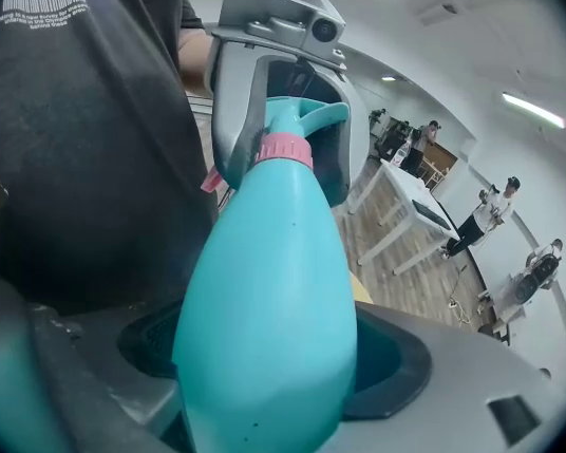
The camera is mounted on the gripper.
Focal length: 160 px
- In this picture, how far from the camera is the spot at pixel (415, 261) (centimeters)? Roughly is fine. Spell it out.
- one hundred thirty-nine centimetres
- Out of the spot at pixel (415, 215) and the spot at pixel (402, 304), which one is the farther away?
- the spot at pixel (402, 304)
- Camera distance of the spot at pixel (368, 225) (centimeters)? Roughly is fine. Spell it out.
- two hundred centimetres
- What's the range from the camera to the spot at pixel (381, 290) (centimeters)? Roughly is fine. Spell it out.
- one hundred forty-four centimetres
- I'd like the distance from the camera to the spot at pixel (368, 275). Report lengths in centimeters. Roughly is fine. Spell it out.
- one hundred fifty-two centimetres
